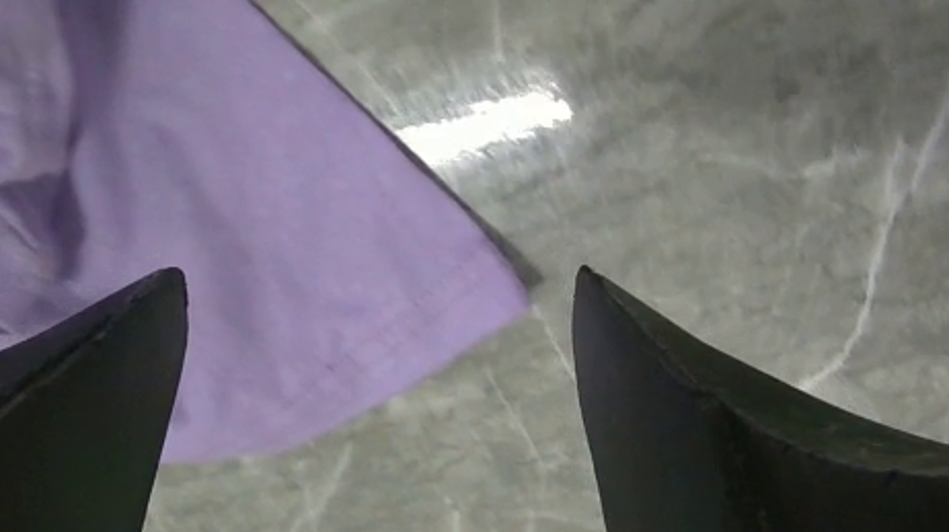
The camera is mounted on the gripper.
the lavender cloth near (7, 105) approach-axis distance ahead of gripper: 5.9 cm.
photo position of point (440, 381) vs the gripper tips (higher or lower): Lower.
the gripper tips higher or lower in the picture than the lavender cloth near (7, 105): Lower.
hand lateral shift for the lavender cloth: 9.2 cm to the left.
